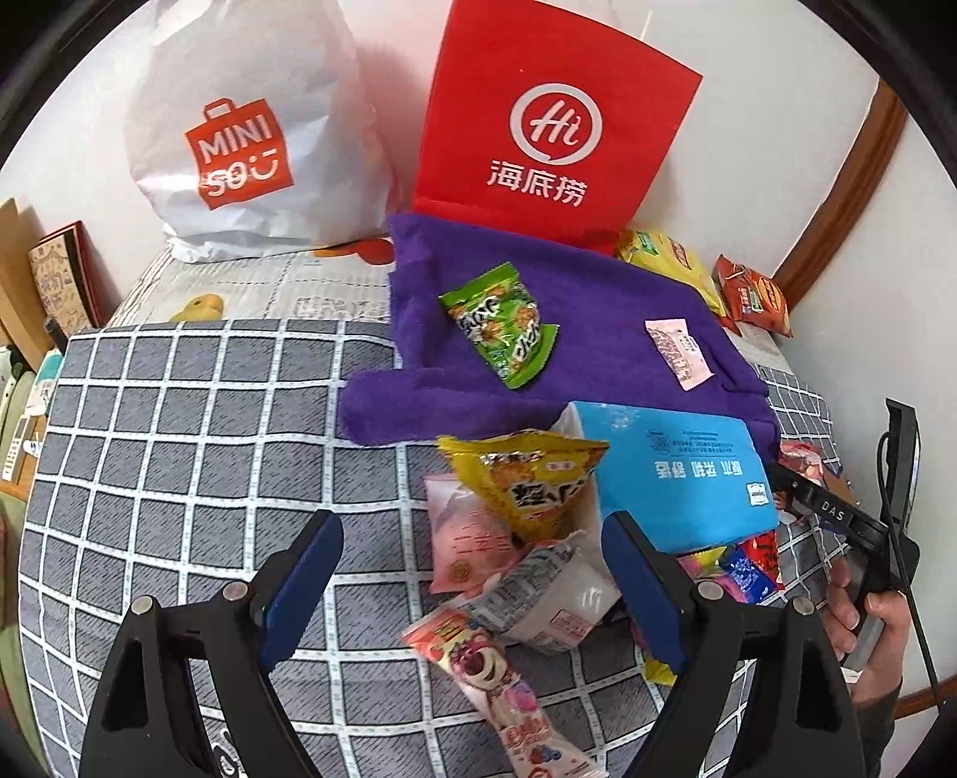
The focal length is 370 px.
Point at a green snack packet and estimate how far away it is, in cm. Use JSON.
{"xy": [493, 309], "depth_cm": 23.2}
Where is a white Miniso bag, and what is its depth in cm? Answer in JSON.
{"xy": [254, 147], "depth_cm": 19.1}
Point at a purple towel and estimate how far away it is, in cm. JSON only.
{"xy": [447, 390], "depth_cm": 19.2}
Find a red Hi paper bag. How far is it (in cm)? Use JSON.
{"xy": [553, 119], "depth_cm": 23.9}
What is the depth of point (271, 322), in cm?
22.6
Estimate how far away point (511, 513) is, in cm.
16.5
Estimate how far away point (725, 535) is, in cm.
16.2
